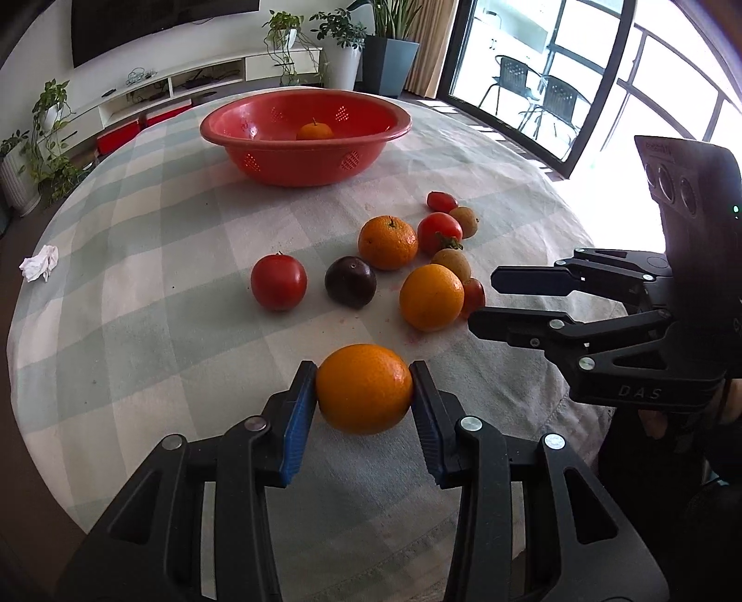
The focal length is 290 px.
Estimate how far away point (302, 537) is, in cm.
8.9
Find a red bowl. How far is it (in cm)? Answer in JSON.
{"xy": [256, 128], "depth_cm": 26.5}
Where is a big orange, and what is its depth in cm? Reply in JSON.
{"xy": [364, 383], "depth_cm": 9.7}
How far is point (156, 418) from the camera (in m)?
0.110
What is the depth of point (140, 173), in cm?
23.3
